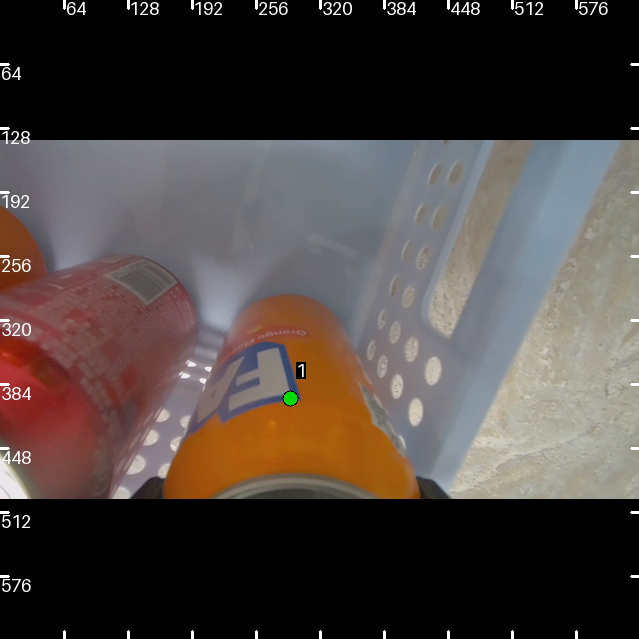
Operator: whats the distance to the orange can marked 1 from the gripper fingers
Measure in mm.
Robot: 30
